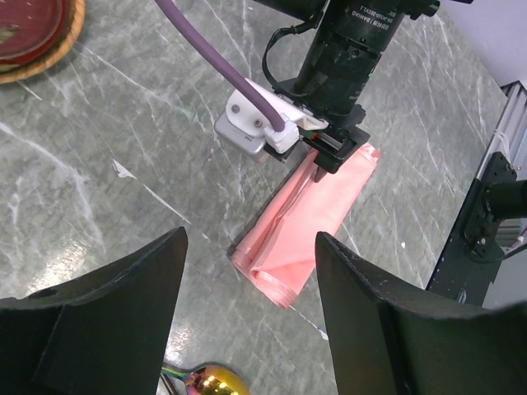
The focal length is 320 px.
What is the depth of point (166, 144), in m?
0.34
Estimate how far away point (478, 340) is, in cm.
4.2
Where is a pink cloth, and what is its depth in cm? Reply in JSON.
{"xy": [275, 255], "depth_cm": 34.3}
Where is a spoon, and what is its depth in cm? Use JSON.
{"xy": [207, 378], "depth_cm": 30.9}
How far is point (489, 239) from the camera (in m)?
0.54
